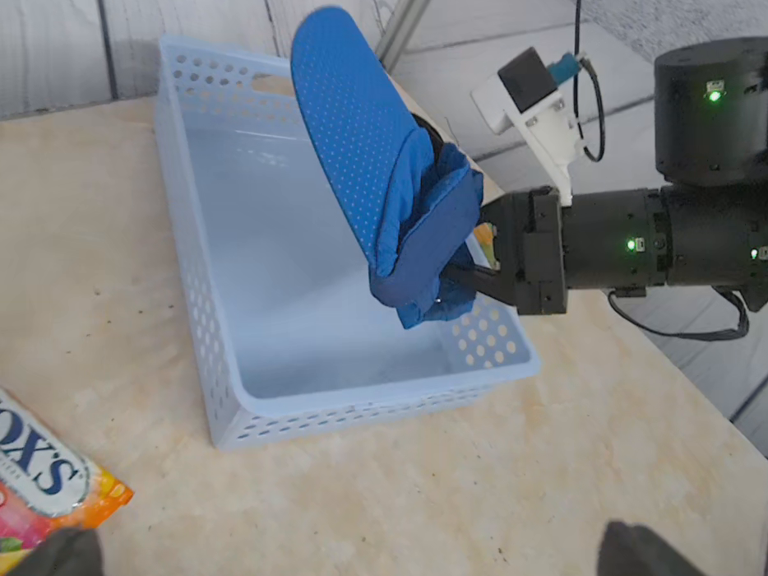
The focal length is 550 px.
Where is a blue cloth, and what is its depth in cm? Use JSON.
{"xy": [406, 190], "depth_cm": 27.4}
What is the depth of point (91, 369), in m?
0.355
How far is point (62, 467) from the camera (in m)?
0.293
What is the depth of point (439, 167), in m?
0.296
